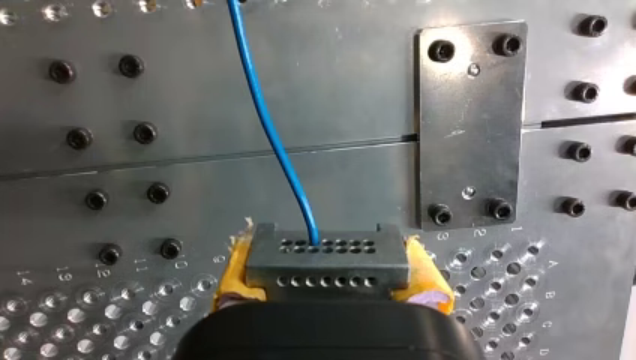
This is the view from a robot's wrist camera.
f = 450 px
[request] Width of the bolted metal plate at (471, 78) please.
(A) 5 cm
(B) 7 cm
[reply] A
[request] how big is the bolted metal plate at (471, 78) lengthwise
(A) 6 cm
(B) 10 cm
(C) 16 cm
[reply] B
